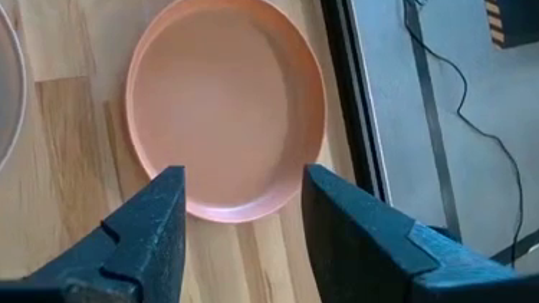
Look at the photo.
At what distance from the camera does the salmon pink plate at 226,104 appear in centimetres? 39.1 centimeters or so.
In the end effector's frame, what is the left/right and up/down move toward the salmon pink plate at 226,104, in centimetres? Go 0.8 centimeters to the right and 8.1 centimeters down.
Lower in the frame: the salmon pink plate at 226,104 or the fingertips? In the frame, the fingertips appear lower than the salmon pink plate at 226,104.
